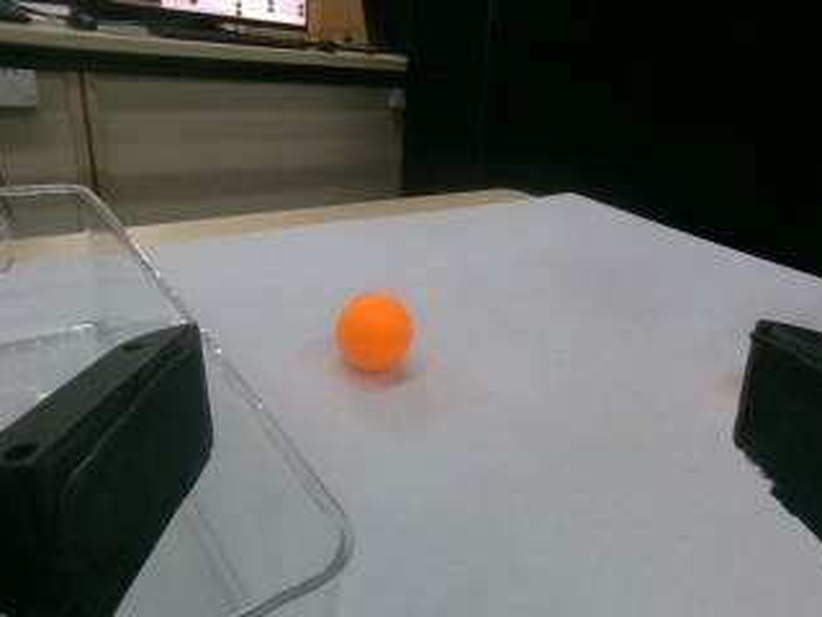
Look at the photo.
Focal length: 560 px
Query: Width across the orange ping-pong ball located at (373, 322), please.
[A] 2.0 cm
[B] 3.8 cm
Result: [B]
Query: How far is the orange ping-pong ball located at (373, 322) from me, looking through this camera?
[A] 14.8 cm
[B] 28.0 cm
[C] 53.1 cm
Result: [B]
